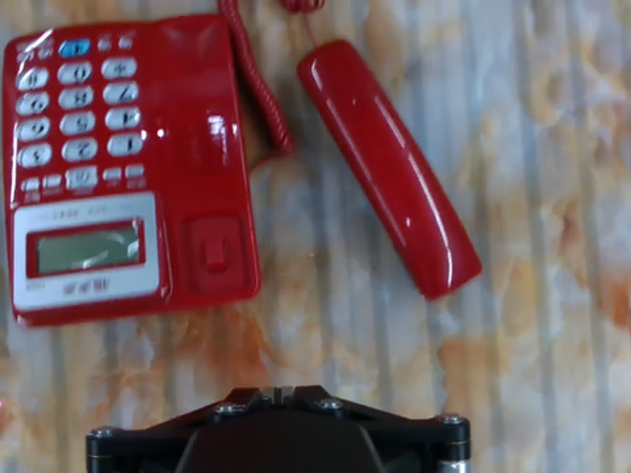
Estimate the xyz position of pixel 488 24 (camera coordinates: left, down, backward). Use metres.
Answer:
(-0.124, -0.153, -0.440)

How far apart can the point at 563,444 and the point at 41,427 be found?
0.383 m

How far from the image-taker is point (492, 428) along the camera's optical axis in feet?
1.450

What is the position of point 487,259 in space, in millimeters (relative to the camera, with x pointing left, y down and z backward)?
(-125, 17, -441)

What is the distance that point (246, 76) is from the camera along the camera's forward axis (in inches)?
16.57

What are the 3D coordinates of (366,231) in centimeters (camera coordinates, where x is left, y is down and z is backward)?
(-3.7, -0.3, -43.7)

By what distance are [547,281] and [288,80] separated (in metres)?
0.239

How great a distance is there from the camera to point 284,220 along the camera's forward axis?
434 millimetres

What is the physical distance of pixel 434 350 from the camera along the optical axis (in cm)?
44.0

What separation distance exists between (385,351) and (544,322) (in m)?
0.117

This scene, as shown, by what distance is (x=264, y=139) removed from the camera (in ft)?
1.418

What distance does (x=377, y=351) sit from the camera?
438 millimetres

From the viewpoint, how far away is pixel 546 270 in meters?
0.444

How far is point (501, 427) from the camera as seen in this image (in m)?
0.442

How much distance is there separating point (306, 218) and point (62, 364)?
209 millimetres

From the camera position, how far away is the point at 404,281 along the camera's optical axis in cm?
43.9

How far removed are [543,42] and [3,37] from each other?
0.390m

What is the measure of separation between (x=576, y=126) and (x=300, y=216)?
0.210 m
